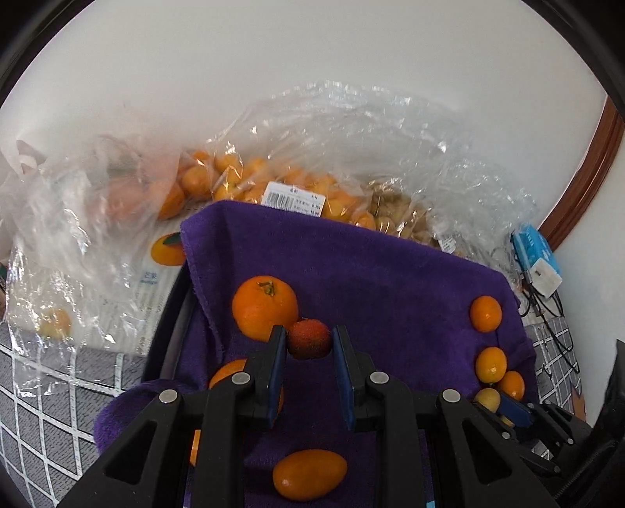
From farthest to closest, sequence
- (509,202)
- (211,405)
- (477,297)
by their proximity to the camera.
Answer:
1. (509,202)
2. (477,297)
3. (211,405)

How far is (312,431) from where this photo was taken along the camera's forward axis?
0.124 metres

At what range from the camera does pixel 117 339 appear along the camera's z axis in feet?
0.402

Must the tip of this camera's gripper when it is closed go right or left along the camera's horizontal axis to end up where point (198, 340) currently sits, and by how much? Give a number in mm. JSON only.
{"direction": "left", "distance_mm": 68}

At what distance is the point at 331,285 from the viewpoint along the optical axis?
0.643 ft

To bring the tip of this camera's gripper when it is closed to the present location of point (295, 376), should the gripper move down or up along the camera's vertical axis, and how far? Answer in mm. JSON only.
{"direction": "down", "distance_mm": 33}

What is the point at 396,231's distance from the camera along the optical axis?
232 millimetres

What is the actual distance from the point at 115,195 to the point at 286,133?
6.61 inches

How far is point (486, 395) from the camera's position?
0.465ft

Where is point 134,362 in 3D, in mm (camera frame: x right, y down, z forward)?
(-116, 61, 120)

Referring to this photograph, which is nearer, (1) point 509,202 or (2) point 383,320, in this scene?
(2) point 383,320

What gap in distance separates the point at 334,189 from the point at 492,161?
0.302 m

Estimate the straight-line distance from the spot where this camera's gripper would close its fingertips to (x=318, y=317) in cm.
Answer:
4.6

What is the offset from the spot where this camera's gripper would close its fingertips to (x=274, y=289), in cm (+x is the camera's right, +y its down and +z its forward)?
(-2.0, -2.4, 1.2)

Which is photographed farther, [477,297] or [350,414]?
[477,297]

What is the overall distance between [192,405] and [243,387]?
0.020 m

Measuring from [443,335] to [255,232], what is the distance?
18.9cm

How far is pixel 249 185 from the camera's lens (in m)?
0.212

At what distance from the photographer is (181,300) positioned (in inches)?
5.36

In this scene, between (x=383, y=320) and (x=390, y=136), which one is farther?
(x=390, y=136)

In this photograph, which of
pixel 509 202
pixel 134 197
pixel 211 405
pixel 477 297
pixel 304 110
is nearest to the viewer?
pixel 211 405

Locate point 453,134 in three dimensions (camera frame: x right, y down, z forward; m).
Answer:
(0.194, -0.183, 0.241)

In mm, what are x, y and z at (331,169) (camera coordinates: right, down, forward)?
(23, -106, 232)

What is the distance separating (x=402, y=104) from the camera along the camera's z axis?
220mm

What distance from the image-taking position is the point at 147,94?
18.6 centimetres

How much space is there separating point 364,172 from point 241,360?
0.734ft

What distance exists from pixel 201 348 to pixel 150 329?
48 millimetres
